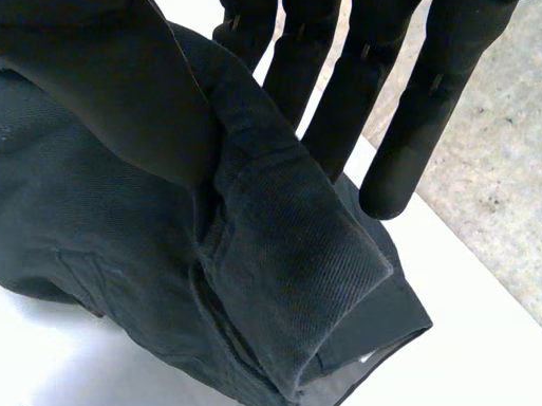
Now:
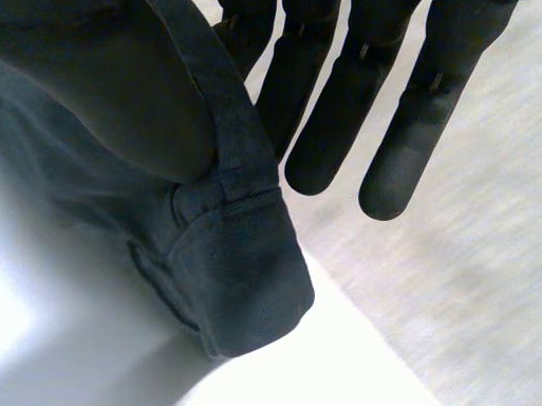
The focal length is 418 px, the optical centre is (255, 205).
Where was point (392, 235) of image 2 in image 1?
out of view
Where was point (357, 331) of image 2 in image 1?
[526, 318]
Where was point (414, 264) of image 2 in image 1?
out of view
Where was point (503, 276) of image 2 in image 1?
out of view
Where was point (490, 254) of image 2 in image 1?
out of view
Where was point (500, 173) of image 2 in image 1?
out of view
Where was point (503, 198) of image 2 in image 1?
out of view
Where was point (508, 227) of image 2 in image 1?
out of view
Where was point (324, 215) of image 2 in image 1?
[492, 203]
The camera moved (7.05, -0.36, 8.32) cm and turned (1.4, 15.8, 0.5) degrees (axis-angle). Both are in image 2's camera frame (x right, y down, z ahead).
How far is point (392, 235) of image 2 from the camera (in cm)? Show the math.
Match in image 1: out of view, so can't triangulate
Depth ≈ 56.8 cm
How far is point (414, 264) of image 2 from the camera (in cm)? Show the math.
Match in image 1: out of view, so can't triangulate
Depth ≈ 56.2 cm
